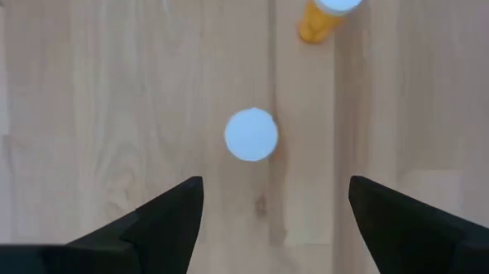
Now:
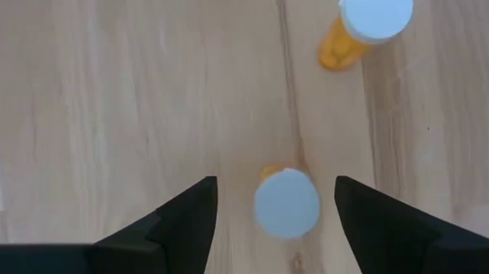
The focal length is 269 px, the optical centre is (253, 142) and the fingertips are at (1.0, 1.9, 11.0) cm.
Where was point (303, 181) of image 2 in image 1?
[266, 118]
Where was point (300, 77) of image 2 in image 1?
[280, 47]
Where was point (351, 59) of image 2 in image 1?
[324, 34]
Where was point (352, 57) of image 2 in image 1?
[325, 32]
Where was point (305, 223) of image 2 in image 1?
[265, 149]
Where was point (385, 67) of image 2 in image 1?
[353, 44]
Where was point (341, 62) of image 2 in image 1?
[315, 36]
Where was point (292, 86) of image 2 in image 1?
[272, 53]
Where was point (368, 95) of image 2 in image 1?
[337, 68]
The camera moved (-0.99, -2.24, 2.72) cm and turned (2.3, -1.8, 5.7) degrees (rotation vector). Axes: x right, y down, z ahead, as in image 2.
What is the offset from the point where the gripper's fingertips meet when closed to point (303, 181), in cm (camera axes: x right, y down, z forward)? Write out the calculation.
Match in image 1: (266, 118)
Lens distortion: small
Corrected for the turn = (266, 118) rotated by (-2.3, 1.8, -5.7) degrees = (273, 127)
Shift in y = 127 - 181 = -54 px
Pixels from centre = 127 - 142 = -15 px
Depth = (focal length × move down - pixels from centre × move ahead) / shift = (269 × (-2.24) - (-15) × 2.72) / (-54) = (-602.56 - (-40.8)) / (-54) = -561.76 / (-54) = 10.4 cm
Right of the camera = (x - centre x) × depth / focal length = (303 - 253) × 10.4 / 269 = 1.9 cm
Down from the camera = (y - centre y) × depth / focal length = (181 - 142) × 10.4 / 269 = 1.5 cm
Offset = (right, down, depth) - fingertips = (1.9, 1.5, 10.4) - (1.0, 1.9, 11.0) = (0.9, -0.4, -0.6) cm
If I closed now, would that point be between the fingertips? yes
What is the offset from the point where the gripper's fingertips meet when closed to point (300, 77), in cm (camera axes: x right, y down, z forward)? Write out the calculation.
Match in image 1: (280, 47)
Lens distortion: small
Corrected for the turn = (280, 47) rotated by (-2.3, 1.8, -5.7) degrees = (279, 56)
Shift in x = 279 - 300 = -21 px
Pixels from centre = 279 - 253 = 26 px
Depth = (focal length × move right - pixels from centre × move ahead) / shift = (269 × (-0.99) - 26 × 2.72) / (-21) = (-266.31 - 70.72) / (-21) = -337.03 / (-21) = 16.0 cm
Right of the camera = (x - centre x) × depth / focal length = (300 - 253) × 16.0 / 269 = 2.8 cm
Down from the camera = (y - centre y) × depth / focal length = (77 - 142) × 16.0 / 269 = -3.9 cm
Offset = (right, down, depth) - fingertips = (2.8, -3.9, 16.0) - (1.0, 1.9, 11.0) = (1.8, -5.8, 5.0) cm
If I closed now, would that point be between the fingertips? no
